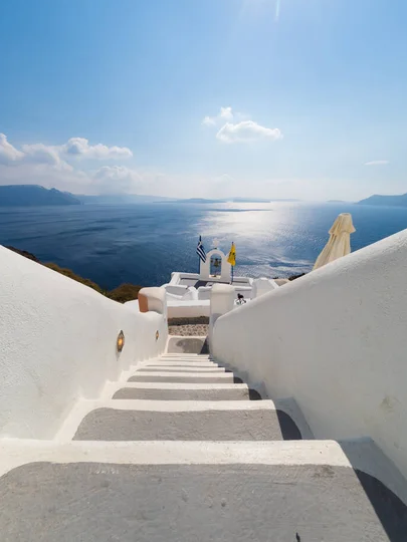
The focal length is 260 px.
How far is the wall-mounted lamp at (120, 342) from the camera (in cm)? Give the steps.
Edge pixels: (121, 330), (120, 352)
Actual size ≈ 28.0 cm
Apparent size = √((121 − 120)² + (352 − 330)²) = 22 px
Distance from the camera = focal length × actual size / apparent size = 260 × 28.0 / 22 = 330.9 cm
